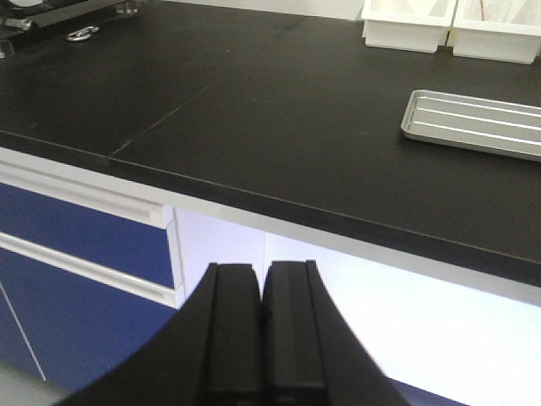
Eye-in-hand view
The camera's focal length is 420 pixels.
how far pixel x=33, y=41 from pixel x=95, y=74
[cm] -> 23.2 cm
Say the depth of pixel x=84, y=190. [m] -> 0.534 m
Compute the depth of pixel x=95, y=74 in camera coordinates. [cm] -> 65.6 cm
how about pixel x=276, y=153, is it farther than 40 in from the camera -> no
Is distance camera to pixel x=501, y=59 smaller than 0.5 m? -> no
